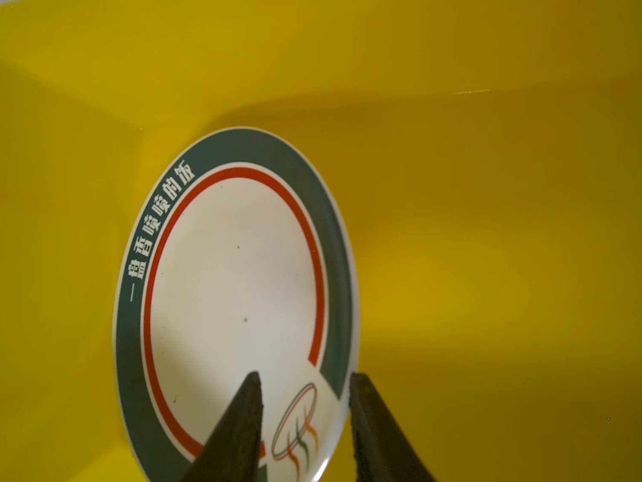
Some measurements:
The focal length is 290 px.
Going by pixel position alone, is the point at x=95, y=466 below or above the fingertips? below
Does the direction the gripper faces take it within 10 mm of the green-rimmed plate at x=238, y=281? no
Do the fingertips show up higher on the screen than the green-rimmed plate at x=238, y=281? no
